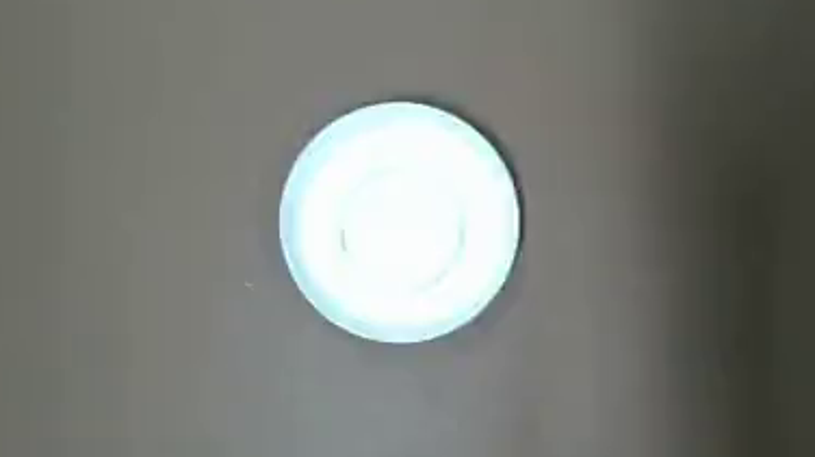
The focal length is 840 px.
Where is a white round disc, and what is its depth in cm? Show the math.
Pixel: (397, 202)
Opposite edges: (280, 222), (519, 222)
Apparent size = 519 - 280 = 239 px
Actual size ≈ 18.6 cm
Depth = focal length × actual size / apparent size = 840 × 18.6 / 239 = 65.4 cm
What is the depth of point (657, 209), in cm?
65.5
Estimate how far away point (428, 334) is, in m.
0.65
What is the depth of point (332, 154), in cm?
65.8
